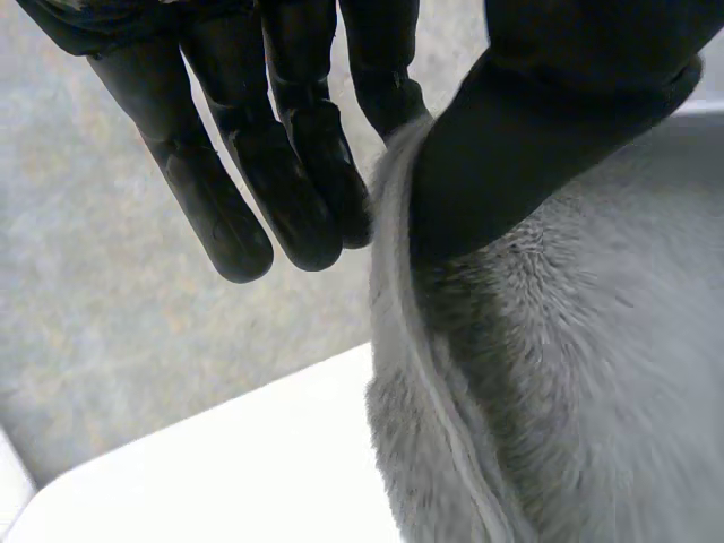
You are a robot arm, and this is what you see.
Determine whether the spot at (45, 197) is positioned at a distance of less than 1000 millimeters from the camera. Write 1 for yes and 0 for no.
1

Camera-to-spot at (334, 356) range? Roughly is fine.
727 millimeters

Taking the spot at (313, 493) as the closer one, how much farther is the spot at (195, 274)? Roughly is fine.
240 millimeters

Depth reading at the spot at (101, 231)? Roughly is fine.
613 millimeters

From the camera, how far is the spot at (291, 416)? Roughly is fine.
578 millimeters

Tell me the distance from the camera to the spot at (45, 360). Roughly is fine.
614 millimeters

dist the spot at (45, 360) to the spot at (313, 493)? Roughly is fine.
452 millimeters

